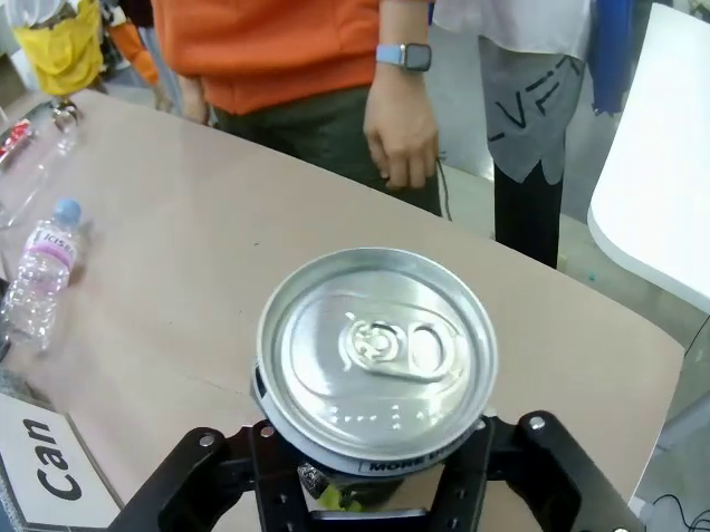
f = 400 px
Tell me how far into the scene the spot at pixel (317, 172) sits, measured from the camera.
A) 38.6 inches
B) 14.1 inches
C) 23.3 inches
B
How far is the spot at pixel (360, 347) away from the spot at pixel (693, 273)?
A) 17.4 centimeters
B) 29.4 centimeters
B
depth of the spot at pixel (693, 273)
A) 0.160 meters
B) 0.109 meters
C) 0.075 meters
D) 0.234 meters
D
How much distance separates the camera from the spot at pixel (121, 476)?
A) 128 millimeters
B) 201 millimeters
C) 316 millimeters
B
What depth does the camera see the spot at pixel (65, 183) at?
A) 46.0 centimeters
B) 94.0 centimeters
A
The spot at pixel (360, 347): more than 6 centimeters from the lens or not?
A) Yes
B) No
A
